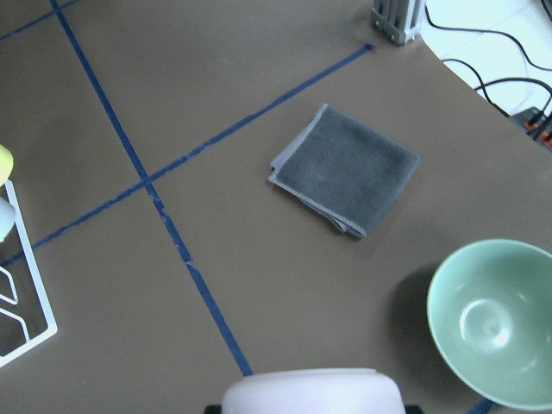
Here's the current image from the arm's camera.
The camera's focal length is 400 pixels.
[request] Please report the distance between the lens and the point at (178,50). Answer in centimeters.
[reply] 58.8 centimeters
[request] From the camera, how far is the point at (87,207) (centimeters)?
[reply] 49.5 centimeters
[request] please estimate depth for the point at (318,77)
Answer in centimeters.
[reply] 53.0 centimeters
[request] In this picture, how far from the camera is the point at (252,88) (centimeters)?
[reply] 53.8 centimeters
